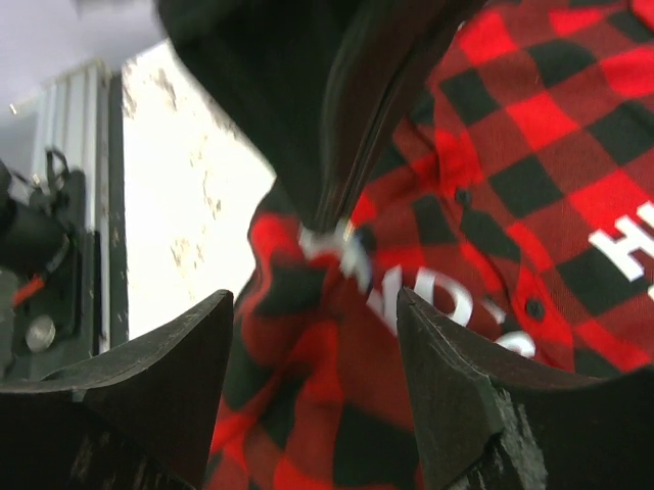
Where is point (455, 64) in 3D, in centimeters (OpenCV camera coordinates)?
(9.0, -13.0, 28.4)

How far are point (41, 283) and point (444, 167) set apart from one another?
38.2 cm

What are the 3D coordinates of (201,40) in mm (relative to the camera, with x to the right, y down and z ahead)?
(-31, -50, 96)

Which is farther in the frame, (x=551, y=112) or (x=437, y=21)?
(x=551, y=112)

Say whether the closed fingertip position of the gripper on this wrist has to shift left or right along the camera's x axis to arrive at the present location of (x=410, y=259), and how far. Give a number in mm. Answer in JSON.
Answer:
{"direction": "right", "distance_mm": 52}

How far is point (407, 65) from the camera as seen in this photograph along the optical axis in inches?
3.25

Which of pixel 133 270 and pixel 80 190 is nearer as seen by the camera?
pixel 133 270

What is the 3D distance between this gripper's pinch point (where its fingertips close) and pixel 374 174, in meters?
0.140

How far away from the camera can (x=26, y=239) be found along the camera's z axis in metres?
0.357

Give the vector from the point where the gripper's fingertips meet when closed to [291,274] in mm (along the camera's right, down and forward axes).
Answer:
(-10, -9, 16)

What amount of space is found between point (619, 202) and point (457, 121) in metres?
0.114

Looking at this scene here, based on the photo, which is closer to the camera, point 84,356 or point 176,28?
point 176,28

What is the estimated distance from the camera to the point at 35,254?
36.8cm

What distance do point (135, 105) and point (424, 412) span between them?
49.1 cm

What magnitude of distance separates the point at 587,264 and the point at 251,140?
0.217 m

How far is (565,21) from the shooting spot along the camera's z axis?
11.59 inches

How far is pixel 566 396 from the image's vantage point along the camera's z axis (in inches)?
1.69

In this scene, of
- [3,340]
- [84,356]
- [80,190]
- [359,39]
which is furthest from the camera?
[80,190]

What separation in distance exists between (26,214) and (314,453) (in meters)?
0.345

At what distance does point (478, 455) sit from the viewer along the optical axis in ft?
0.225

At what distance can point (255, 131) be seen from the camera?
0.122 meters

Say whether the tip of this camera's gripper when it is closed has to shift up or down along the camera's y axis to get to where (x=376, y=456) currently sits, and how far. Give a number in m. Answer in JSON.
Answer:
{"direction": "down", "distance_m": 0.068}

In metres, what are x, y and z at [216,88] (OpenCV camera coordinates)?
(-0.033, -0.046, 0.117)

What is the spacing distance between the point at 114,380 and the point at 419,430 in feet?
0.273

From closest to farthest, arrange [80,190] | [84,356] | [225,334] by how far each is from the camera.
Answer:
[225,334], [84,356], [80,190]

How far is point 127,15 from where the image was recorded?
493mm

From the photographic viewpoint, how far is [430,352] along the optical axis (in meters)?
0.100
